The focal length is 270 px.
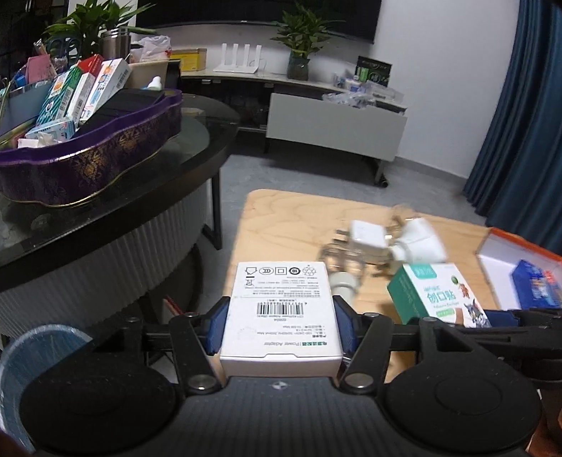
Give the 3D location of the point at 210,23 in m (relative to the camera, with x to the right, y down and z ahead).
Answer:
(-0.395, -1.167, 1.141)

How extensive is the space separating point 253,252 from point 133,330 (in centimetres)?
19.1

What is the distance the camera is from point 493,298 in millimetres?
253

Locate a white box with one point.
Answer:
(281, 314)

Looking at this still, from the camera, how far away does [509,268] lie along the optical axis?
304 mm

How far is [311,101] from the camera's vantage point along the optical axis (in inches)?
40.00

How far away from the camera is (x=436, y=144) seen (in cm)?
149.6

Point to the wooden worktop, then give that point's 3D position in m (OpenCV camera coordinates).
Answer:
(283, 219), at (0.003, -0.011, 0.323)

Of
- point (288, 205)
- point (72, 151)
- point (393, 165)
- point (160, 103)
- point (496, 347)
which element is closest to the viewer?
point (496, 347)

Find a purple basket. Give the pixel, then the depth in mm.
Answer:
(90,165), 193 mm

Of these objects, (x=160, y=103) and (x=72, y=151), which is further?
(x=160, y=103)

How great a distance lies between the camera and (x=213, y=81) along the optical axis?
3.633 ft

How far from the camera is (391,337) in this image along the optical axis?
82 mm

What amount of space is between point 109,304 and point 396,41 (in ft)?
5.571

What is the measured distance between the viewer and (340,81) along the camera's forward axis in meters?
1.170

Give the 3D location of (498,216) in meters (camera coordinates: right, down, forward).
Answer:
(1.259, -0.090, 1.160)

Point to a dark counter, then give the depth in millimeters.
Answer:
(175, 183), 261 millimeters

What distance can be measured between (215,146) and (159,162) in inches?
3.38

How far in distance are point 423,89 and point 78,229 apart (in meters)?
1.739

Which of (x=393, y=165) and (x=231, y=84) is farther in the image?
(x=393, y=165)

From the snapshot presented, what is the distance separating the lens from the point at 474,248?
1.098 feet
